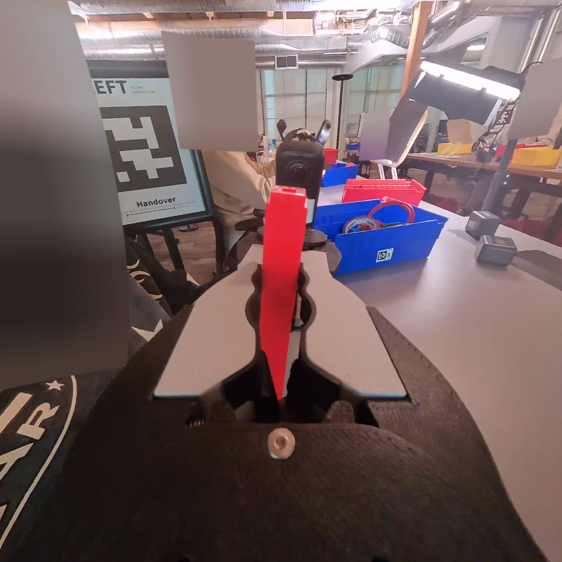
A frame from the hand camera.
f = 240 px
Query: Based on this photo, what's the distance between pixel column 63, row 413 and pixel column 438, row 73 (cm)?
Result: That's roughly 109.6 centimetres.
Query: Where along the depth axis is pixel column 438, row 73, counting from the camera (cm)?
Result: The depth is 70.2 centimetres.
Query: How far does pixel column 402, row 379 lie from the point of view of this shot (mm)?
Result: Roughly 68 millimetres from the viewpoint.
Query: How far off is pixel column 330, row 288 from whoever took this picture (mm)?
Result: It's 105 millimetres away.
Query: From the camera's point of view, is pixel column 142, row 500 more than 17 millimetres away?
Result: yep
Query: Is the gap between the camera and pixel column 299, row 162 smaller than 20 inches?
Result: yep
